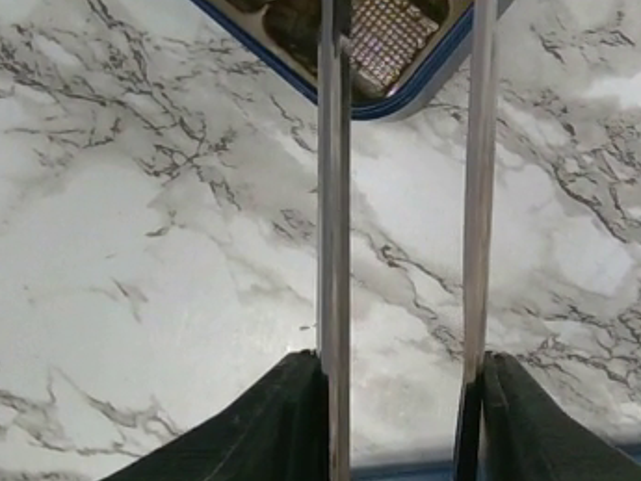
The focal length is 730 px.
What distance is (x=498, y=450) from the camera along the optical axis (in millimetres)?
100

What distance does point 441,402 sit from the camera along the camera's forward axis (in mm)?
277

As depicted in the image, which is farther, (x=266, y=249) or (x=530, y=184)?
(x=266, y=249)

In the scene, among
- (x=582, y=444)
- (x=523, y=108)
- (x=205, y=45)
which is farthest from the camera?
(x=205, y=45)

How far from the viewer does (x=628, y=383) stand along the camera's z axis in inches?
10.24

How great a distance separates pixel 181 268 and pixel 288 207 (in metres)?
0.049

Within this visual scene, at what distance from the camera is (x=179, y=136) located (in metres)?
0.284

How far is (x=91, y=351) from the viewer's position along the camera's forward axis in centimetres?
30.6

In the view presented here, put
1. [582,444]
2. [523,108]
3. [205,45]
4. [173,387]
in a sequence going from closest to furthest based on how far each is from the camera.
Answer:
1. [582,444]
2. [523,108]
3. [205,45]
4. [173,387]

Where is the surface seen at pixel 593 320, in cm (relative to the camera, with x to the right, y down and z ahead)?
(10.2, 3.0, 26.0)

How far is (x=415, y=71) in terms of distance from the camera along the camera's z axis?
8.08 inches

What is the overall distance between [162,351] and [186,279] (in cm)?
3.2

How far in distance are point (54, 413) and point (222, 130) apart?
0.448 ft

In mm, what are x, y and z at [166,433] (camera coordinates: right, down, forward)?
(-62, 79, 304)

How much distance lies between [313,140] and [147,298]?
0.091 m

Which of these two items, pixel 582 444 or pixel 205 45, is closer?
pixel 582 444

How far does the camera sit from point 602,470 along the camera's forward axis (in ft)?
0.261

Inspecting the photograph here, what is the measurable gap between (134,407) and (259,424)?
0.713 feet

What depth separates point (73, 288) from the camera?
303mm

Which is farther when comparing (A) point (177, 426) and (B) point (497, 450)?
(A) point (177, 426)

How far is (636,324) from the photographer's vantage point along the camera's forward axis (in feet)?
0.842

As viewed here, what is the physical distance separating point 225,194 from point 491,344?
0.115m

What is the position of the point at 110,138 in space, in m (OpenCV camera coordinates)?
(-0.077, -0.038, 0.290)
